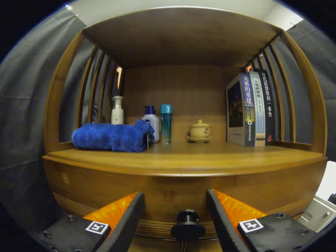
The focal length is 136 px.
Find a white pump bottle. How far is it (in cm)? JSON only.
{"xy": [117, 111], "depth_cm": 44.7}
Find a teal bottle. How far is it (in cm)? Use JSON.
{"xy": [166, 123], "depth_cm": 45.8}
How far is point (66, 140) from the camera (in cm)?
74.8
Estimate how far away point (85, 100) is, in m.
0.304
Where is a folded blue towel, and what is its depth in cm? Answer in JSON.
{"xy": [112, 136], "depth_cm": 24.5}
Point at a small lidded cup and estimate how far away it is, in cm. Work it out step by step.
Position in the image: (200, 131)
Endpoints: (189, 130), (210, 131)
Size in the image = √((210 - 189)² + (131 - 130)²) = 21 px
True size ≈ 7.2 cm
Depth = focal length × true size / size in the image = 136 × 7.2 / 21 = 46.6 cm
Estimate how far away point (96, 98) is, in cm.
35.8
